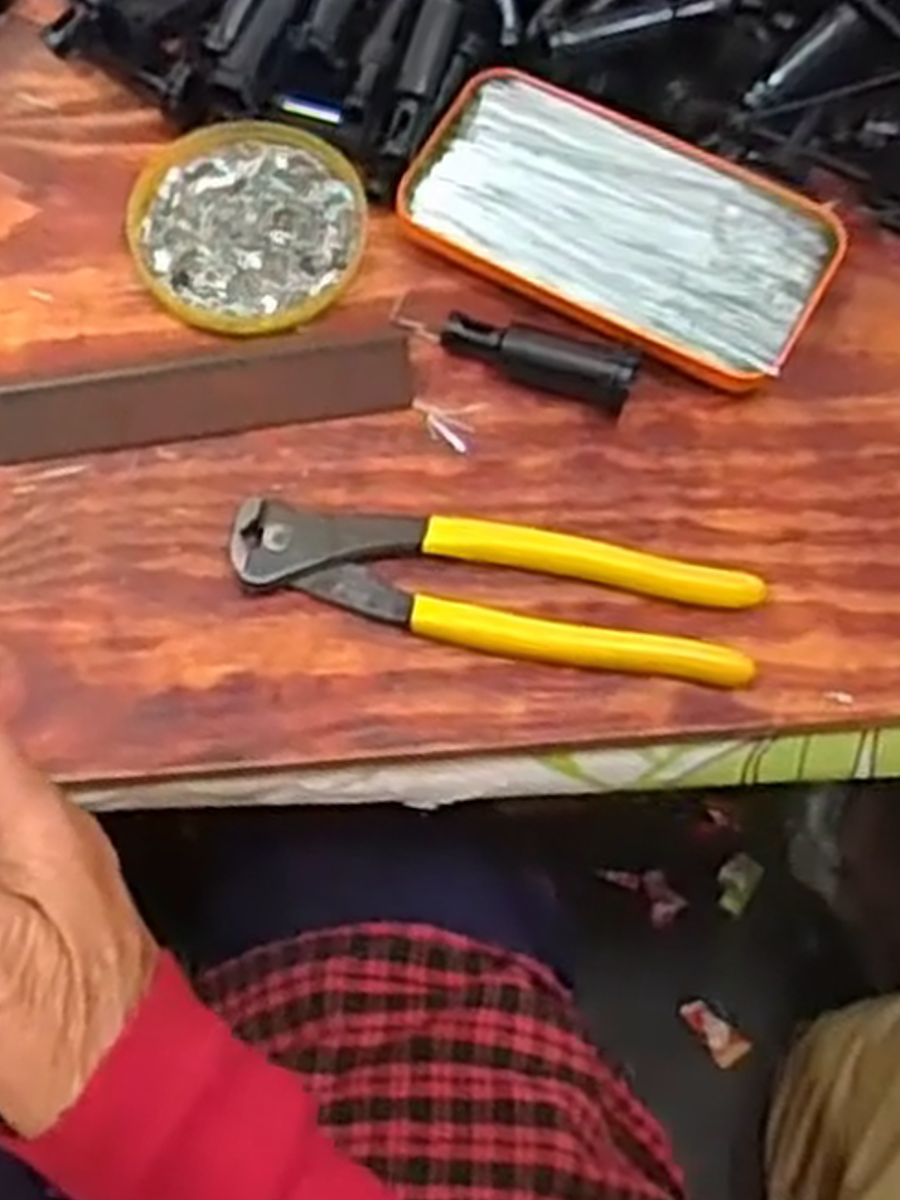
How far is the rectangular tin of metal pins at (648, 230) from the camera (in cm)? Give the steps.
Edges: (431, 135), (811, 314)
Physical size across the view ≈ 14.7 cm
Apparent size = sqrt((811 - 431)^2 + (314 - 135)^2) = 420 px
Focal length ≈ 1450 px
Distance from the camera = focal length * physical size / apparent size = 1450 * 14.7 / 420 = 50.8 cm
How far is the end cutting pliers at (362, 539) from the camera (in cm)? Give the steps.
Edges: (233, 521), (755, 606)
Physical size across the view ≈ 17.1 cm
Apparent size = sqrt((755 - 233)^2 + (606 - 521)^2) = 529 px
Distance from the camera = focal length * physical size / apparent size = 1450 * 17.1 / 529 = 46.9 cm
